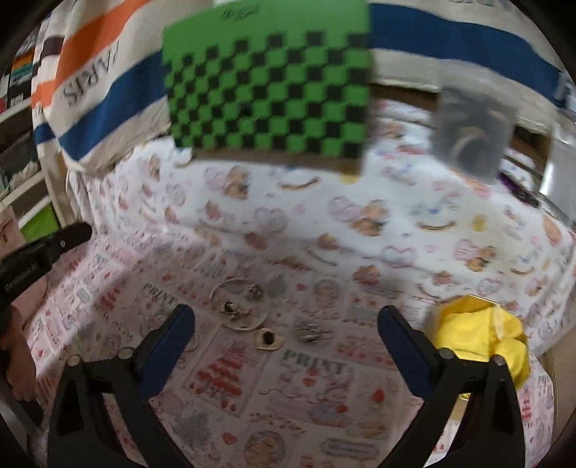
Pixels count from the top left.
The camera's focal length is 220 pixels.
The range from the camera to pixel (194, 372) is 15.1 cm.
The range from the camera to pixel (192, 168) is 21.8 cm.
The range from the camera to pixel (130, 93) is 17.6 cm.
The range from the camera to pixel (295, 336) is 18.7 cm.
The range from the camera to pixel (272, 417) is 12.6 cm.
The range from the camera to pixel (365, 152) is 15.9 cm.
